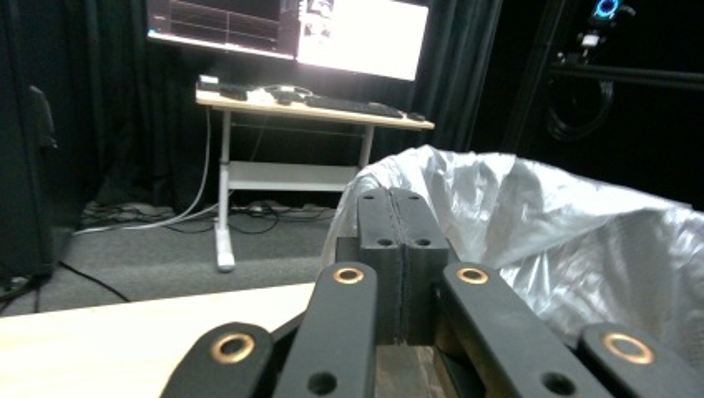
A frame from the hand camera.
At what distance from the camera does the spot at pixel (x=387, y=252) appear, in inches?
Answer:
3.2 in
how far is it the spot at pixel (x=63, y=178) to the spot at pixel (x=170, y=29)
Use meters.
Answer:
0.754 m
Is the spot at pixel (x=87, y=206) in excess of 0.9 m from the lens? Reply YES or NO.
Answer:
YES
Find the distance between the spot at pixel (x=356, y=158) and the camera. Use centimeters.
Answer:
216.9 cm
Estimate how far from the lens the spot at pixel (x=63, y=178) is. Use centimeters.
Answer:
146.2 cm
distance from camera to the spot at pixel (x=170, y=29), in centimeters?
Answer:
147.8 cm
